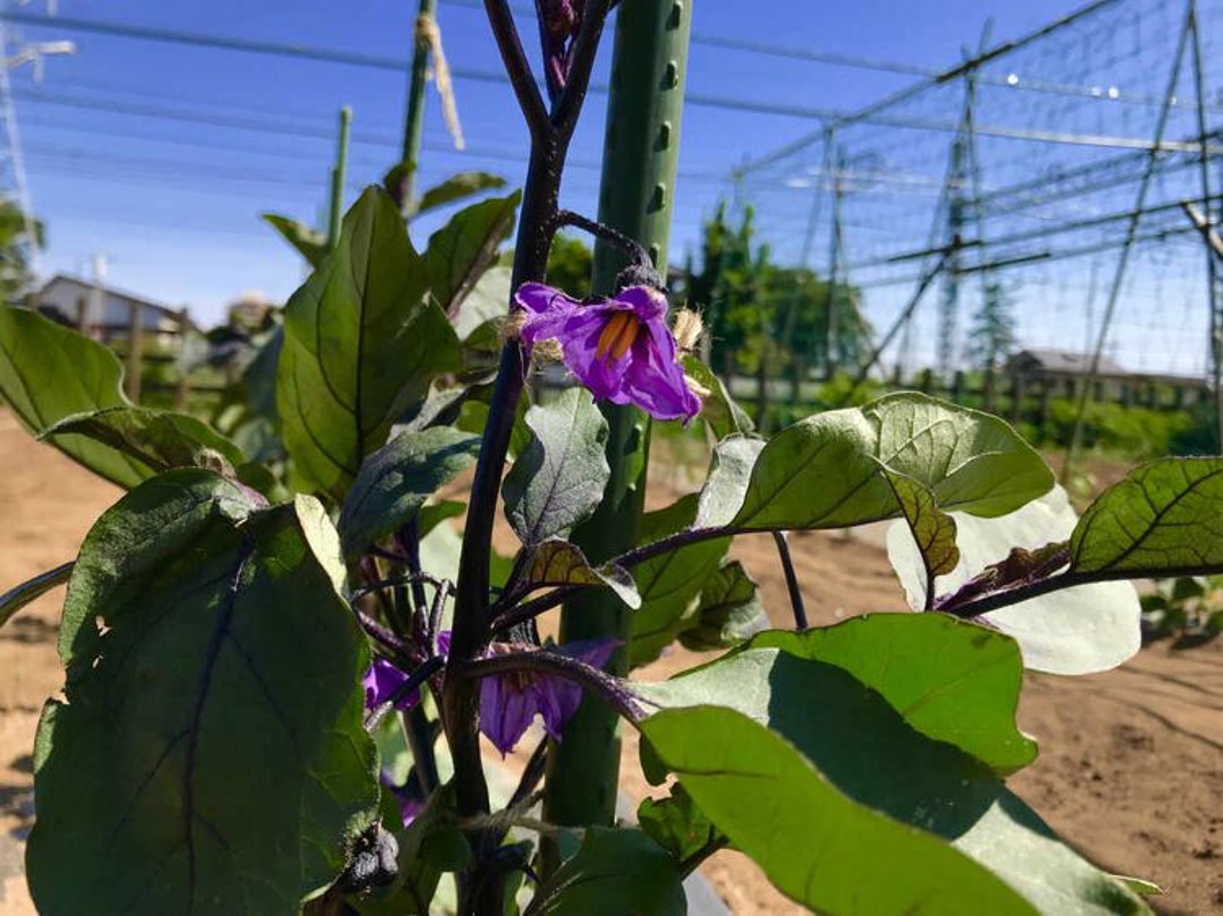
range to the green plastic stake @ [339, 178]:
2496mm.
